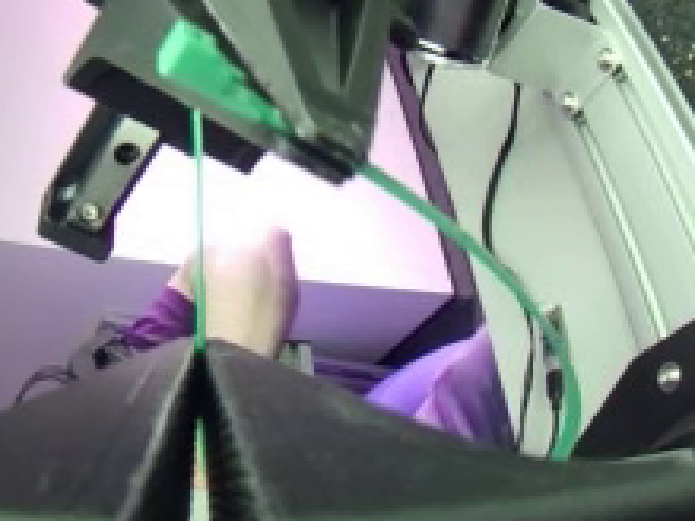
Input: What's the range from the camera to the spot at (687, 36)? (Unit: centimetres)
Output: The picture puts the spot at (687, 36) at a depth of 37.4 centimeters.
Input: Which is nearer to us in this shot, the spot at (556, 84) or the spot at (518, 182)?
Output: Of the spot at (556, 84) and the spot at (518, 182), the shallower in depth is the spot at (556, 84).
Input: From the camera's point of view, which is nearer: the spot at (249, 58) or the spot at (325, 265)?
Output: Measured from the camera, the closer of the spot at (249, 58) and the spot at (325, 265) is the spot at (249, 58).
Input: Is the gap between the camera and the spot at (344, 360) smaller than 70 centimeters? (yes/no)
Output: no
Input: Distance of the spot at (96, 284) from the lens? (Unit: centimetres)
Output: The depth of the spot at (96, 284) is 137.0 centimeters.
